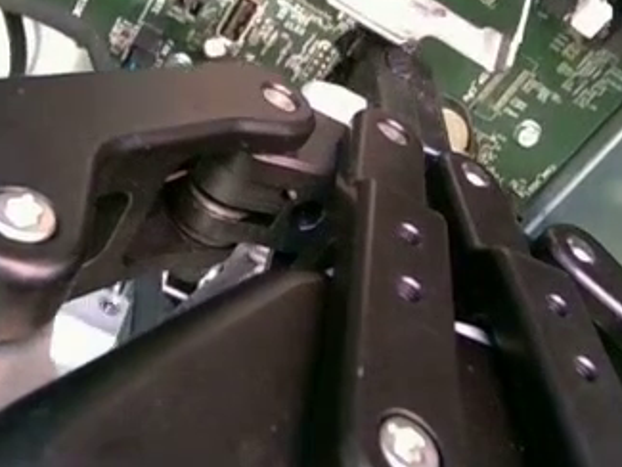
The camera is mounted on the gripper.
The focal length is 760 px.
<question>Find the distance between the surface at column 565, row 85 and the camera. I need it in cm. Round it. Digits only.</question>
<answer>21</answer>
<question>What is the depth value of the surface at column 454, row 253? I need it in cm. Round it. Digits only.</question>
<answer>12</answer>
<question>What is the distance between the camera and the surface at column 16, row 236? I need it in cm. Round it. Digits only.</question>
<answer>7</answer>
<question>From the camera, how far is the surface at column 571, row 54? I need it in cm. Round it. Digits only.</question>
<answer>20</answer>
<question>camera to the surface at column 487, row 85 distance pls
I need it in cm. Round it. Digits only.</question>
<answer>21</answer>
<question>Which is nearer to us in this shot, the surface at column 584, row 387 or the surface at column 605, row 259?</question>
<answer>surface at column 584, row 387</answer>
<question>How far is the surface at column 16, row 236 away from the surface at column 565, row 85? I need it in cm. Round it. Digits only.</question>
<answer>17</answer>
